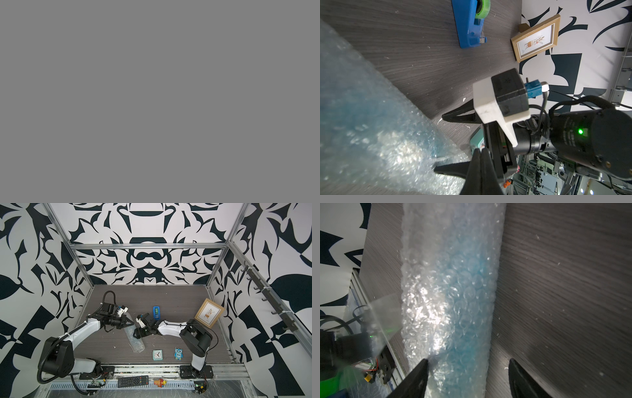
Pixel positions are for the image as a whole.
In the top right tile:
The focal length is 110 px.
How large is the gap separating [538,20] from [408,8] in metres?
0.716

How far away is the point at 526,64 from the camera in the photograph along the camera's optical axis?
71.3 centimetres

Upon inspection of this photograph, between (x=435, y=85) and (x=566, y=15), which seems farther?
(x=566, y=15)

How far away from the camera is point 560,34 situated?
59.5 cm

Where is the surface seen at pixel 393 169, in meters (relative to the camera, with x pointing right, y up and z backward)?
(-0.078, -0.065, -0.099)

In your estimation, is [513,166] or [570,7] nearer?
[513,166]

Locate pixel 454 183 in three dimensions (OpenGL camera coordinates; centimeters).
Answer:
(-3.9, -13.1, -17.0)

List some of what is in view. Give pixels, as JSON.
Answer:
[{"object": "blue glow", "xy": [345, 104]}]

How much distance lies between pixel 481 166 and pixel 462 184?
0.153 metres

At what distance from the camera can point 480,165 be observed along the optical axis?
0.074 metres

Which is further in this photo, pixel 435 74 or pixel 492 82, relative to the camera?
pixel 435 74

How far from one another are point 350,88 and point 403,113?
1.53 inches

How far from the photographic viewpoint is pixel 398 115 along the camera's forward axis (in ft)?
0.324

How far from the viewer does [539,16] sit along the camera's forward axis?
0.625 m

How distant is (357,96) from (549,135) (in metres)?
0.206

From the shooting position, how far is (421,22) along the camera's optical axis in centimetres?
16.4

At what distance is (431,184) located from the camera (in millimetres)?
139

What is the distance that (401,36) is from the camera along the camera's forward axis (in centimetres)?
14.4
